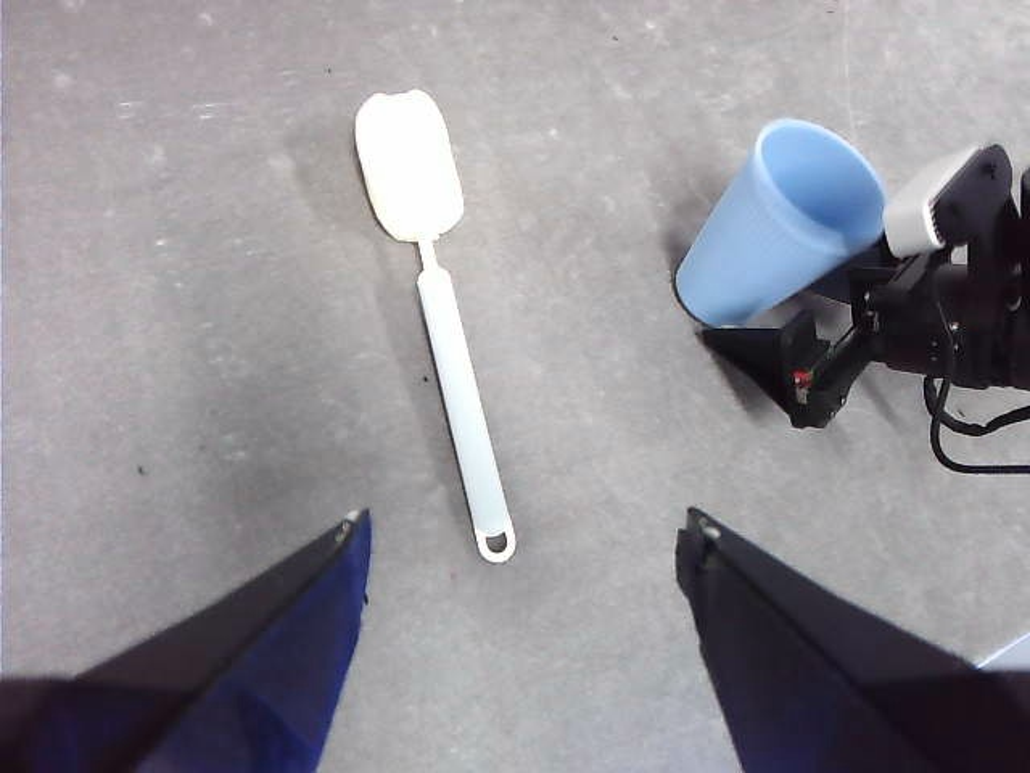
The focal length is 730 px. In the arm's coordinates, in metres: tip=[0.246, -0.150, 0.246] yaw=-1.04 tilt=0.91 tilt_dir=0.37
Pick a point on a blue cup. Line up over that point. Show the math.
Blue cup: pixel (807, 229)
Spot straight below the gripper: (423, 711)
Error right in the image ≈ 0.164 m
Error up in the image ≈ 0.209 m
Image right, in the arm's axes = (cos(yaw), sin(yaw)) = (cos(-1.04), sin(-1.04)) = (0.506, -0.862)
Image up, in the arm's axes = (-sin(yaw), cos(yaw)) = (0.862, 0.506)
Move = error right × image right + error up × image up = 0.164 × (0.506, -0.862) + 0.209 × (0.862, 0.506) = (0.263, -0.036) m
Goal = tip + move = (0.246, -0.150) + (0.263, -0.036) = (0.509, -0.186) m
Distance to move = √(0.263² + (-0.036)²) = 0.265 m
Lined up before moving (within 0.02 m)? 0.265 ≥ 0.02, so no
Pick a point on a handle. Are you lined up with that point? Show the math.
Handle: pixel (491, 522)
Spot straight below the gripper: (423, 711)
Error right in the image ≈ 0.028 m
Error up in the image ≈ 0.087 m
Image right, in the arm's axes = (cos(yaw), sin(yaw)) = (cos(-1.04), sin(-1.04)) = (0.506, -0.862)
Image up, in the arm's axes = (-sin(yaw), cos(yaw)) = (0.862, 0.506)
Move = error right × image right + error up × image up = 0.028 × (0.506, -0.862) + 0.087 × (0.862, 0.506) = (0.089, 0.020) m
Goal = tip + move = (0.246, -0.150) + (0.089, 0.020) = (0.335, -0.130) m
Distance to move = √(0.089² + 0.020²) = 0.091 m
Lined up (within 0.02 m)? 0.091 ≥ 0.02, so no
